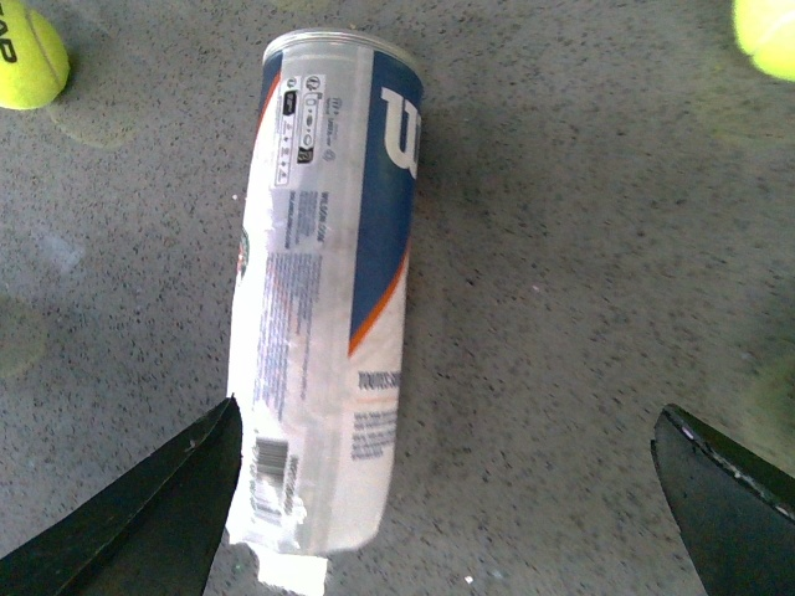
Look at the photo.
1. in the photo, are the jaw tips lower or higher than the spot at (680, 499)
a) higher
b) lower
a
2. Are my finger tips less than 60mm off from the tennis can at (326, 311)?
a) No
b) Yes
a
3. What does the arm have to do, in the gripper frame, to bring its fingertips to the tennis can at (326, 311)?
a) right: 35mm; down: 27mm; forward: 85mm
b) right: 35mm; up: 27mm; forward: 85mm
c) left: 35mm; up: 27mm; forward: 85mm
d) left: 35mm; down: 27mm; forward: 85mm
d
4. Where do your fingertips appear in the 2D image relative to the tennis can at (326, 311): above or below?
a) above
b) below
b
